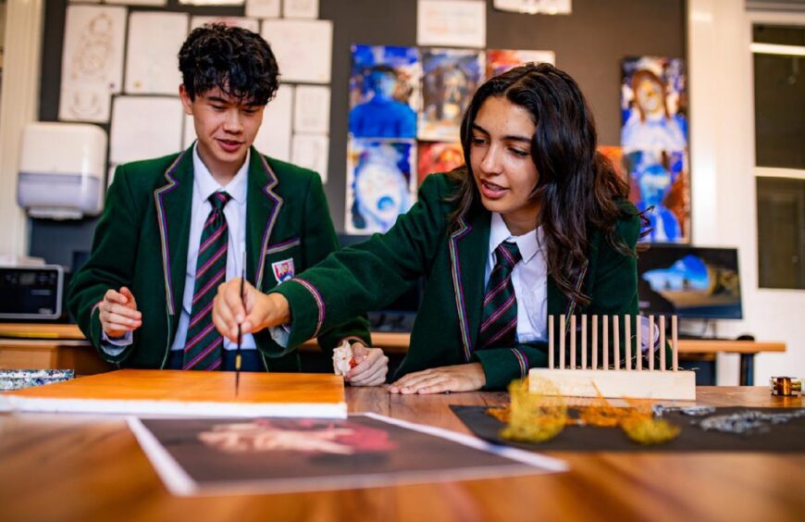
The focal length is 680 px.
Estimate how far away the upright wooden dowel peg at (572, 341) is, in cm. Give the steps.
Endpoints: (573, 315), (572, 369)
Actual span ≈ 9.5 cm
Span in the image = √((573 − 572)² + (369 − 315)²) = 54 px
Depth = focal length × actual span / span in the image = 680 × 9.5 / 54 = 119.6 cm
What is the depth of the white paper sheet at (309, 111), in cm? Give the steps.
Endpoints: (311, 85), (311, 132)
Actual span ≈ 24.2 cm
Span in the image = 132 − 85 = 47 px
Depth = focal length × actual span / span in the image = 680 × 24.2 / 47 = 350.1 cm
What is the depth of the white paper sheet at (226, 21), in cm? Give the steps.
Endpoints: (190, 22), (259, 25)
Actual span ≈ 35.5 cm
Span in the image = √((259 − 190)² + (25 − 22)²) = 69 px
Depth = focal length × actual span / span in the image = 680 × 35.5 / 69 = 349.9 cm
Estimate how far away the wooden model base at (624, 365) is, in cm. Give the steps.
Endpoints: (528, 372), (694, 373)
Actual span ≈ 28.2 cm
Span in the image = √((694 − 528)² + (373 − 372)²) = 166 px
Depth = focal length × actual span / span in the image = 680 × 28.2 / 166 = 115.5 cm
